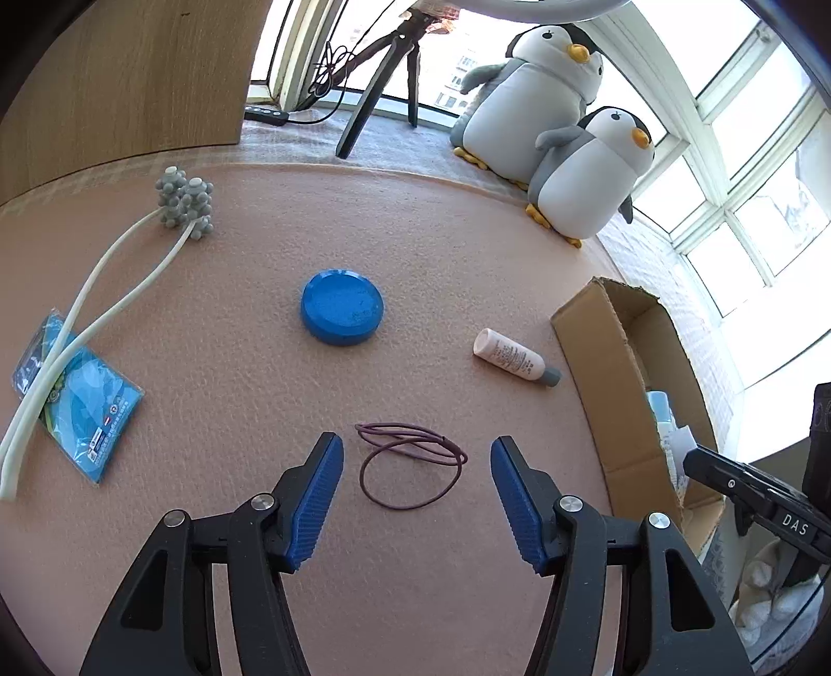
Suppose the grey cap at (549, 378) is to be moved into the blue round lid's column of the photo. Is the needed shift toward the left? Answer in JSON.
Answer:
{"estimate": "yes"}
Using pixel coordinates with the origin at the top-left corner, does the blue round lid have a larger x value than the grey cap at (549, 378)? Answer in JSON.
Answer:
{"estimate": "no"}
